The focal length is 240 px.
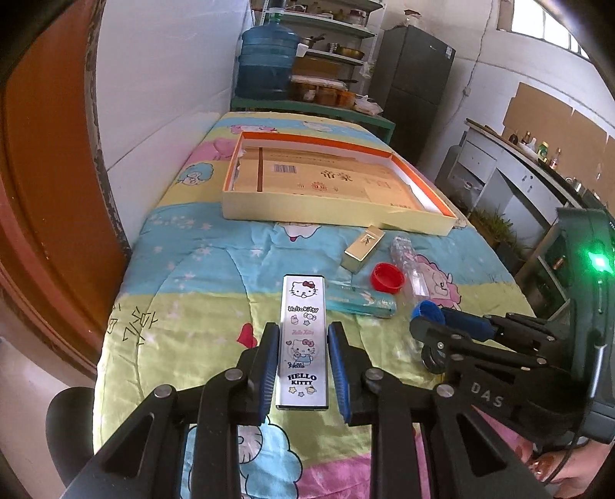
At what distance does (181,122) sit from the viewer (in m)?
0.289

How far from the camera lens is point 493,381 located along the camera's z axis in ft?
0.240

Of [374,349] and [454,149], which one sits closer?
[374,349]

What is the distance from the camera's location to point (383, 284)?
0.639ft

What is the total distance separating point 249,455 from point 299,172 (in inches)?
12.80

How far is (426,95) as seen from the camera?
1.530m

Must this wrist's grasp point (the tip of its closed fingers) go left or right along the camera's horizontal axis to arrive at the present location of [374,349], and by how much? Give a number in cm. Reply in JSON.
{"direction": "right", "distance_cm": 5.2}

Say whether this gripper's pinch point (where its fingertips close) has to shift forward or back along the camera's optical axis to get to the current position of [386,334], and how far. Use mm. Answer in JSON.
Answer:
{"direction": "forward", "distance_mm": 43}

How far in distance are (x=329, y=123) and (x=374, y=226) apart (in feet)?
1.894

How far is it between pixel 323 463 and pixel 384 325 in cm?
11.5

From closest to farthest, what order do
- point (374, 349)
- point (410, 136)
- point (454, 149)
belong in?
1. point (374, 349)
2. point (454, 149)
3. point (410, 136)

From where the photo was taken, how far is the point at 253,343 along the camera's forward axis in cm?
14.9

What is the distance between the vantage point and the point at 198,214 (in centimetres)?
22.9

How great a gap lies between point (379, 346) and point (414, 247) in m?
0.144

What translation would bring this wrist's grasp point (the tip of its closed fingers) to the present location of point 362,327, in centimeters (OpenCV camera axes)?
(4.5, 1.1, 4.4)

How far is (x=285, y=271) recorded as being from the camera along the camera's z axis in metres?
0.197

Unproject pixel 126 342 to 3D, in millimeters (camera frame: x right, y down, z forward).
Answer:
(-125, 52, 125)

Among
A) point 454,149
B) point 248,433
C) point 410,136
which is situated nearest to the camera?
point 248,433

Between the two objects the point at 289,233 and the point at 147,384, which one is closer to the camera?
the point at 147,384

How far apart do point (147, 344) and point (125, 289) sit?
59 millimetres

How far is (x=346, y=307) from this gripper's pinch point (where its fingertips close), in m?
0.056

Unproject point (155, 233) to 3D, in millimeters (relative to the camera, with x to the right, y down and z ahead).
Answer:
(-150, -34, 201)

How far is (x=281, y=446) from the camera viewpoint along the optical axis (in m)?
0.106

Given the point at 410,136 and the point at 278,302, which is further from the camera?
the point at 410,136

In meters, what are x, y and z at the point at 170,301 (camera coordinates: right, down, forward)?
(-0.101, 0.025, 0.156)

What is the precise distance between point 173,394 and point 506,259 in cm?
147.0

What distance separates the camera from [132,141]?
0.531ft
